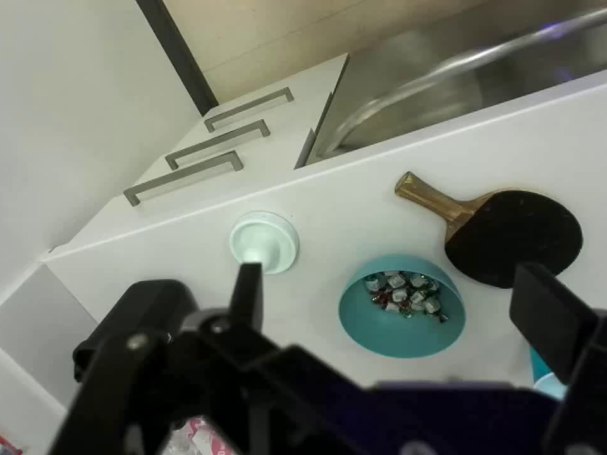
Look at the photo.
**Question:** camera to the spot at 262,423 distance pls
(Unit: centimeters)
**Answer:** 9.7 cm

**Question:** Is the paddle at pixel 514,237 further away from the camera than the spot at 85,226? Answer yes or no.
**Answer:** no

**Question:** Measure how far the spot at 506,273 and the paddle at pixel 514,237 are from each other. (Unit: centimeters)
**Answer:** 5.3 cm

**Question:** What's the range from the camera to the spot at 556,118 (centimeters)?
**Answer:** 52.8 cm

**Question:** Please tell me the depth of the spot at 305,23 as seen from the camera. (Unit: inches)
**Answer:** 53.7 in

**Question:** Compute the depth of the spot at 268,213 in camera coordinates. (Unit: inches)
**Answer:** 26.5 in

